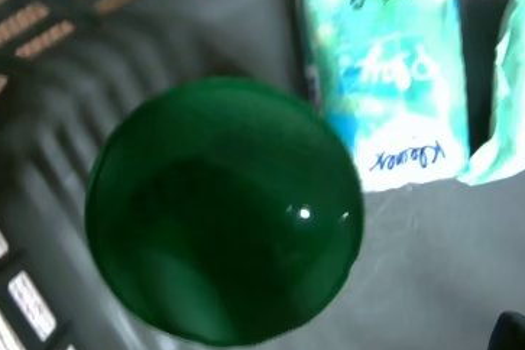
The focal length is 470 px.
**Question:** How wide does the green ball measure? (in centimeters)
**Answer:** approx. 6.4 cm

**Question:** How much distance separates the camera from the green ball? (in centimeters)
**Answer:** approx. 10.9 cm

